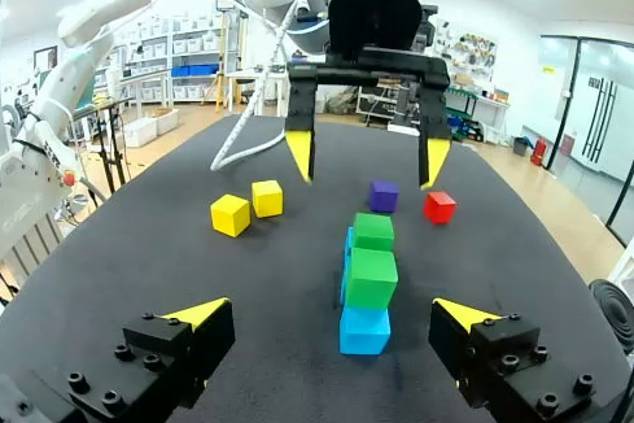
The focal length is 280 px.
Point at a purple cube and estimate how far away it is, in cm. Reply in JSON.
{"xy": [383, 196], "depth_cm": 33.9}
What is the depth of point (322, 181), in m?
0.40
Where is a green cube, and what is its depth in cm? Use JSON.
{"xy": [372, 274], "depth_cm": 17.0}
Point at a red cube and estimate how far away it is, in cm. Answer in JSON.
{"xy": [438, 209], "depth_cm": 33.2}
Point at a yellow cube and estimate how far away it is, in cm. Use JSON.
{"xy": [231, 210], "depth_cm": 25.9}
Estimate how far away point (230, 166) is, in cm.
40.8
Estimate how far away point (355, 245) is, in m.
0.21
